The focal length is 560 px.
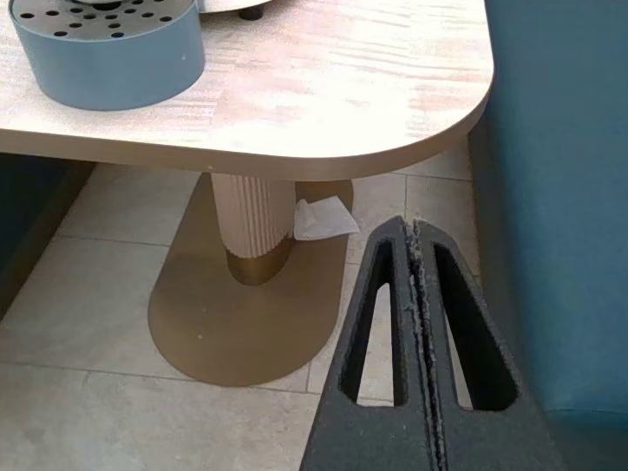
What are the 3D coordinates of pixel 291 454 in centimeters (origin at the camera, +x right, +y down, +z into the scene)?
(-3.9, 37.3, 94.2)

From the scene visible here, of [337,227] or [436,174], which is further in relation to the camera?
[436,174]

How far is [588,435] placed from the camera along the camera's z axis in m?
0.59

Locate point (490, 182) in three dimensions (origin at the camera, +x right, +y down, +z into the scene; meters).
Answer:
(0.293, -0.088, 0.917)

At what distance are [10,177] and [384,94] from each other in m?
0.89

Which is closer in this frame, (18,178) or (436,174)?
(18,178)

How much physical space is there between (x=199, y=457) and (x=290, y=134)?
731 mm

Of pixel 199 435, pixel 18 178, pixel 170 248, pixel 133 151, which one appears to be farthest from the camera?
pixel 170 248

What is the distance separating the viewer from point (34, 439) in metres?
0.96

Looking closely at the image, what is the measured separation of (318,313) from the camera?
1.13 meters

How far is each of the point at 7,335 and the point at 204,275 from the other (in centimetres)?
38.0

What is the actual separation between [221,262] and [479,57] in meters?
0.86

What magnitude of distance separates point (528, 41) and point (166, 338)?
89.4 centimetres

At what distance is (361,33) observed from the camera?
0.47 metres

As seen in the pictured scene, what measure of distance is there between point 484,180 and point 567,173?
0.20 meters

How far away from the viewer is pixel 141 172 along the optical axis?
1.42 metres

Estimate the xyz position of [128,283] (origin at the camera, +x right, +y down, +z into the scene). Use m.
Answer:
(-0.379, 0.099, 1.182)

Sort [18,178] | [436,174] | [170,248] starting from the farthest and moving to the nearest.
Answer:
[436,174] > [170,248] > [18,178]

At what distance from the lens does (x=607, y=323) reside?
0.62 m

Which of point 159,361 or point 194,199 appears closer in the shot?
point 159,361

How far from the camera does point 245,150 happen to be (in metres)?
0.36

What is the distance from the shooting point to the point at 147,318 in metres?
1.12

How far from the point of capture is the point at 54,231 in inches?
49.67
